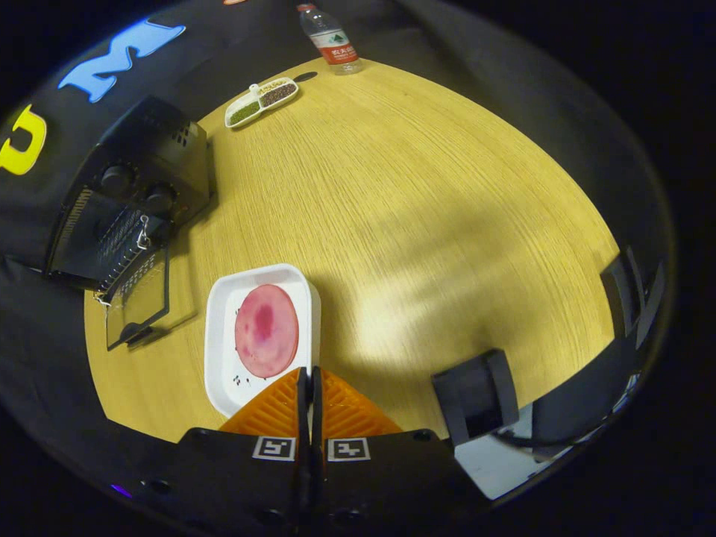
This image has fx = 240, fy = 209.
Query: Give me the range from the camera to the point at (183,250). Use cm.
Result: I'd estimate 27.6 cm.
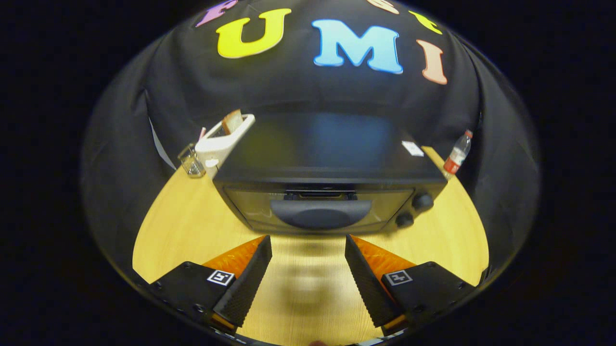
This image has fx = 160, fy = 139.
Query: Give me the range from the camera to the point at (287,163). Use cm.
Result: I'd estimate 17.0 cm.
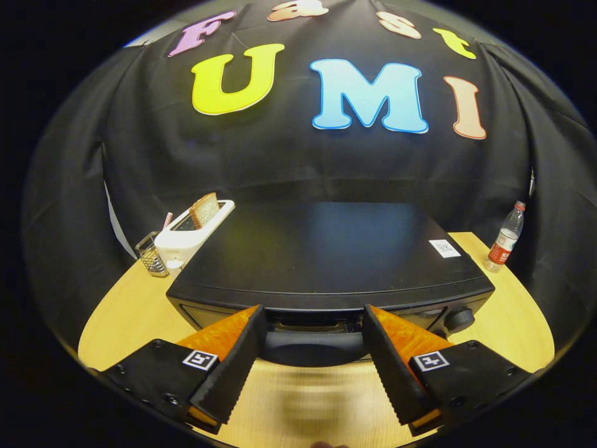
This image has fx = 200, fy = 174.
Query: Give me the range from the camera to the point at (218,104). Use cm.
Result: I'd estimate 43.9 cm.
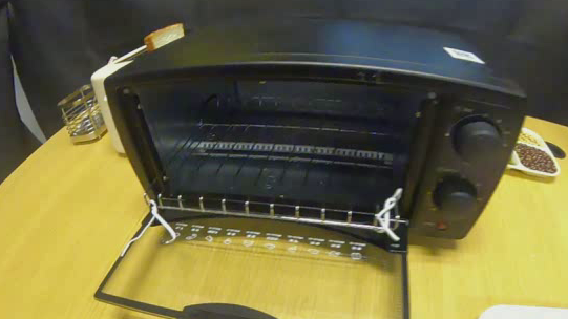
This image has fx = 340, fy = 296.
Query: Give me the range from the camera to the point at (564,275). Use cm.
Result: I'd estimate 24.1 cm.
